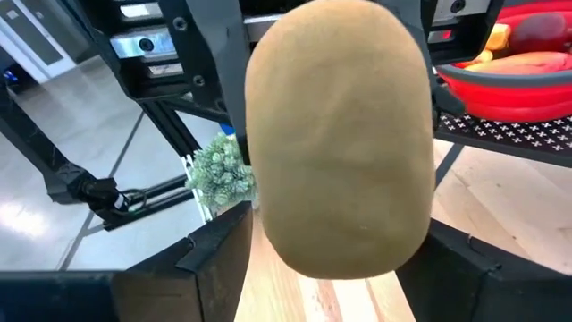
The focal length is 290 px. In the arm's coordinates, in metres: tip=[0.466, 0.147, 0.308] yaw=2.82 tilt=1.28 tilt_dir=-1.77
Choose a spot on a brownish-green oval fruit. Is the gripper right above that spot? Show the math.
Brownish-green oval fruit: pixel (340, 133)
Spot straight below the gripper: (314, 212)
Gap right in the picture: about 0.020 m
Gap up in the picture: about -0.019 m (as if seen from straight overhead; perspective puts the point's pixel above the landing spot)
Picture right, in the arm's axes = (cos(yaw), sin(yaw)) = (cos(2.82), sin(2.82)) = (-0.949, 0.316)
Picture up, in the arm's axes = (-sin(yaw), cos(yaw)) = (-0.316, -0.949)
Move = gap right * picture right + gap up * picture up = 0.020 * (-0.949, 0.316) + (-0.019) * (-0.316, -0.949) = (-0.013, 0.024) m
New position = tip + move = (0.466, 0.147) + (-0.013, 0.024) = (0.453, 0.171) m
Distance to move = sqrt((-0.013)^2 + 0.024^2) = 0.027 m
Lined up (within 0.02 m)? 0.027 >= 0.02, so no
